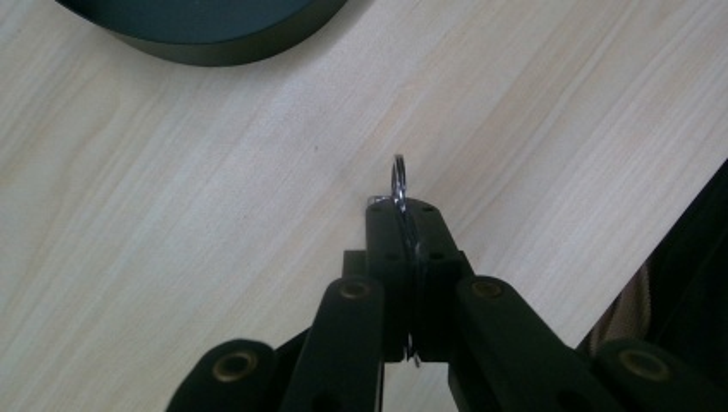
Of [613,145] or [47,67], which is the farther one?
[613,145]

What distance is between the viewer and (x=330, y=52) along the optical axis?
0.546 feet

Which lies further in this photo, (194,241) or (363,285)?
(194,241)

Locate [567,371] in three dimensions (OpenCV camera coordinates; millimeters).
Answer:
(29, 24, 53)

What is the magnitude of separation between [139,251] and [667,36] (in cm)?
26.6

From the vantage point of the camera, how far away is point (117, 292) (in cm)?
16.7

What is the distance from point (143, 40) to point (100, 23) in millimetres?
16

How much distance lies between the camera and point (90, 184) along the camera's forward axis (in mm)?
162

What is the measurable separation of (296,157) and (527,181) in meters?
0.110

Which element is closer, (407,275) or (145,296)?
(407,275)

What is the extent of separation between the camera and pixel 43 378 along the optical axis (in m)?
0.170

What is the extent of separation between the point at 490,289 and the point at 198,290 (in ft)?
0.462

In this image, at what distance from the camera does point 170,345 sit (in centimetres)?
17.1

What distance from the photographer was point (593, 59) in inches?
6.92

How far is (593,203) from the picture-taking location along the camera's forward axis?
18.1 cm

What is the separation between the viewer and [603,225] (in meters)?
0.182

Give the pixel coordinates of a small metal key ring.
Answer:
(397, 182)

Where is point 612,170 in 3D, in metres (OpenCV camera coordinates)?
(0.121, -0.017, 0.181)
